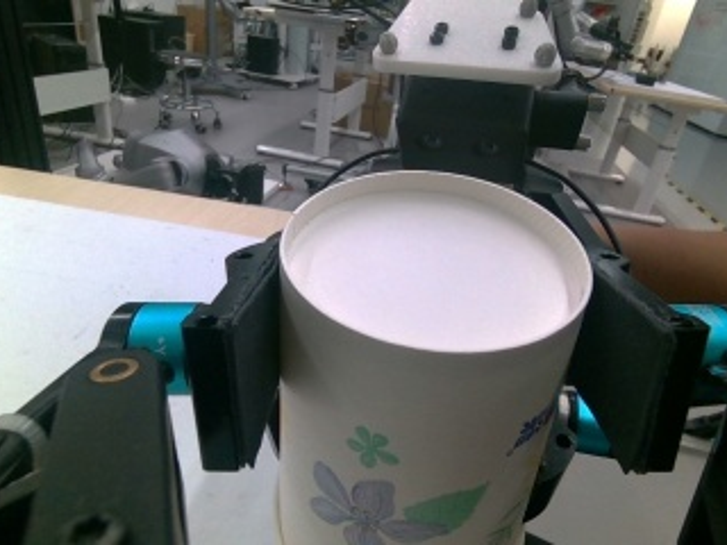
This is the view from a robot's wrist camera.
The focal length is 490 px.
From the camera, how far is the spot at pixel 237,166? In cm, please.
It's about 195.7 centimetres away.
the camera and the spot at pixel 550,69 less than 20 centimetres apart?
Yes.
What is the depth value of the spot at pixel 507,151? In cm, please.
Depth: 15.5 centimetres.
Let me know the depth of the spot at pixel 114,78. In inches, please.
About 122.8 inches from the camera.
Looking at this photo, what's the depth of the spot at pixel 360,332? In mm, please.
The camera is 68 millimetres from the spot at pixel 360,332.
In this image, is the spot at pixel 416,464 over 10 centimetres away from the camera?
No.
